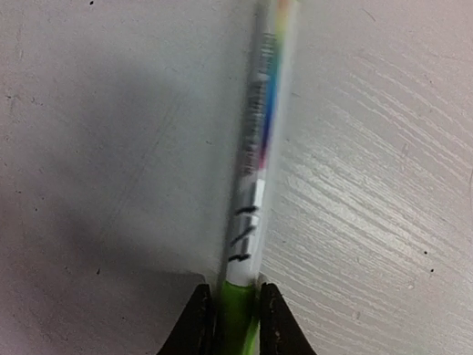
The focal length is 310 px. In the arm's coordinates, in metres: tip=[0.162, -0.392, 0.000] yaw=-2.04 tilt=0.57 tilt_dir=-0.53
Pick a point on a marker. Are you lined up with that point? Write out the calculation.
Marker: pixel (269, 88)
Where the gripper would land: (241, 291)
Offset right in the picture: about 0.009 m
Offset up in the picture: about 0.068 m
Picture right, in the arm's axes = (cos(yaw), sin(yaw)) = (cos(-2.04), sin(-2.04)) = (-0.452, -0.892)
Picture up, in the arm's axes = (-sin(yaw), cos(yaw)) = (0.892, -0.452)
Move = offset right * picture right + offset up * picture up = 0.009 * (-0.452, -0.892) + 0.068 * (0.892, -0.452) = (0.057, -0.039) m
Target = tip + move = (0.162, -0.392) + (0.057, -0.039) = (0.219, -0.431) m
Length of the move = sqrt(0.057^2 + (-0.039)^2) = 0.069 m
Lined up (within 0.02 m)? 0.069 >= 0.02, so no
